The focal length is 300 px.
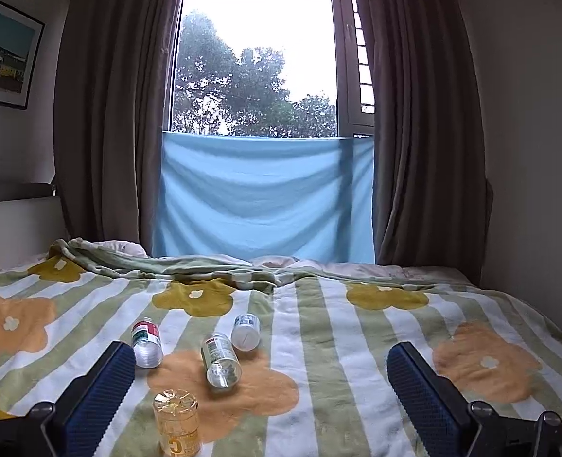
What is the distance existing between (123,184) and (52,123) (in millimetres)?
620

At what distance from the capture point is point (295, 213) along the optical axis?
4.702 ft

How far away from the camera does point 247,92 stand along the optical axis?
137.3 centimetres

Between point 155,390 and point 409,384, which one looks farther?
point 155,390

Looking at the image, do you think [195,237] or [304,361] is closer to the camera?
[304,361]

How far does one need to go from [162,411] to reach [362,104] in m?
1.475

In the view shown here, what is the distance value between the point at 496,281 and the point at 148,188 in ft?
5.353

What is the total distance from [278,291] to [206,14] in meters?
1.480

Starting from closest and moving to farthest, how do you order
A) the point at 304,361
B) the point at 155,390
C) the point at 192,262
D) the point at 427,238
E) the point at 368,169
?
1. the point at 155,390
2. the point at 304,361
3. the point at 192,262
4. the point at 427,238
5. the point at 368,169

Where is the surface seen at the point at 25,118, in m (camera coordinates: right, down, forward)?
(-1.190, -0.575, 0.959)

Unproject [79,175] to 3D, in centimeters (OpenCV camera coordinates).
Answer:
(-94.4, -27.9, 116.5)

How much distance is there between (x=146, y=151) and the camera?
1206mm

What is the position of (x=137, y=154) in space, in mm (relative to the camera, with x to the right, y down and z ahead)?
(-627, -344, 1194)

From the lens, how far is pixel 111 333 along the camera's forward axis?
580 mm

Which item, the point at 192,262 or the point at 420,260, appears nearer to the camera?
the point at 192,262

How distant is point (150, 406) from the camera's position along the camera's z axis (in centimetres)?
37.7

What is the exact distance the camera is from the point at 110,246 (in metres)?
0.988

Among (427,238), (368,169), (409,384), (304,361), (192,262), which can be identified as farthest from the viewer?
(368,169)

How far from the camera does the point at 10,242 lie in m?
0.803

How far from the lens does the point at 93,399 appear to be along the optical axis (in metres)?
0.066

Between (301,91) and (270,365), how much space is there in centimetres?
128.6

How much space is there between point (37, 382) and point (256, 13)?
1757 mm

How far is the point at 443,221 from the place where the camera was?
126.5cm
